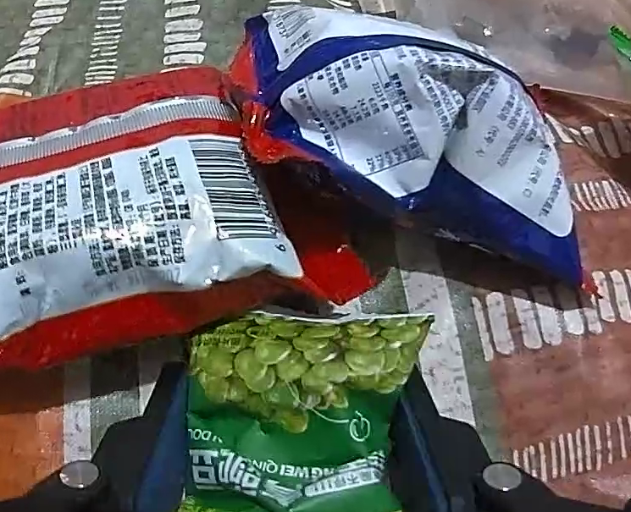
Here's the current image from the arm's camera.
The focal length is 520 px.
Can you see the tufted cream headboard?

Nope

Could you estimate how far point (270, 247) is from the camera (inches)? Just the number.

4.2

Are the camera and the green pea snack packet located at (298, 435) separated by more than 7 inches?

Nope

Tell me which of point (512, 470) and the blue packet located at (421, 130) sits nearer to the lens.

point (512, 470)

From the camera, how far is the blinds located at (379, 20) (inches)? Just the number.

No blinds in this image

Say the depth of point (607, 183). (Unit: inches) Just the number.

6.1

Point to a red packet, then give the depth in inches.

(91, 223), 3.9 inches

